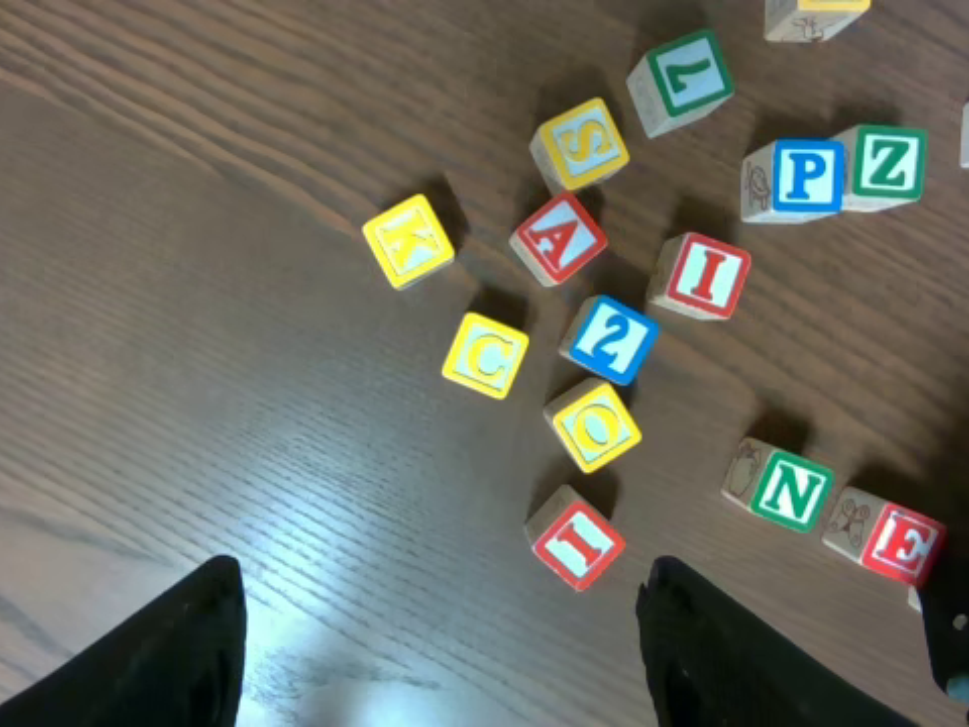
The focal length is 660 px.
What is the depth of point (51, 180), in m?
0.306
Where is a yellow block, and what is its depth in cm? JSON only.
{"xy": [406, 239], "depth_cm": 27.6}
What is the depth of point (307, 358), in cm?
31.0
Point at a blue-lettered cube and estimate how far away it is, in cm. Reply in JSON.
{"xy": [614, 334], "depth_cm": 27.7}
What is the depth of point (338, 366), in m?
0.310
